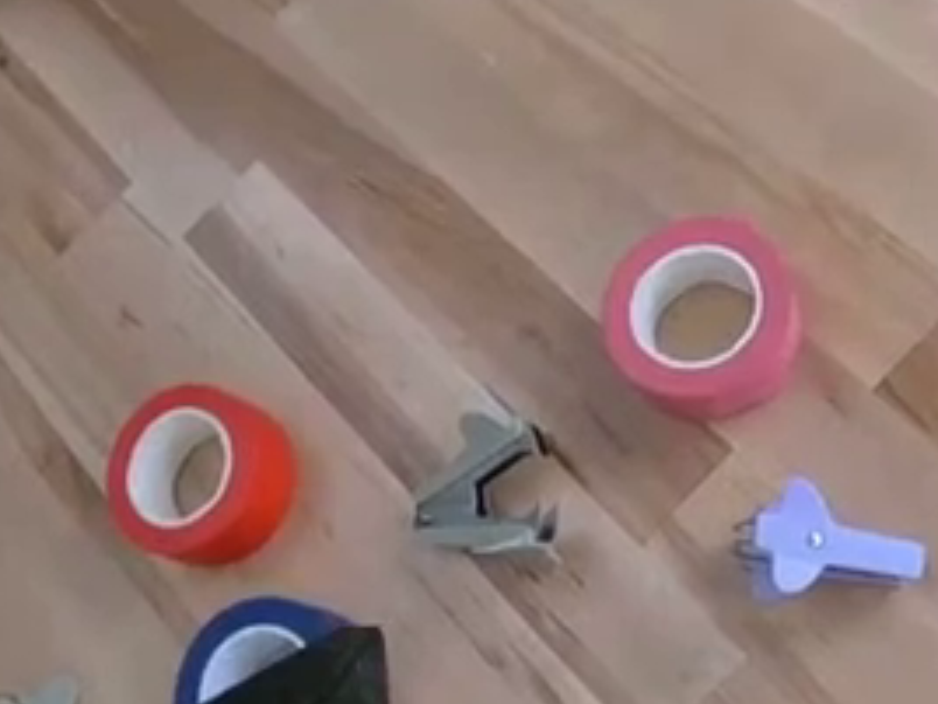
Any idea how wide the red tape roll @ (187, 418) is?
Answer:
6.6cm
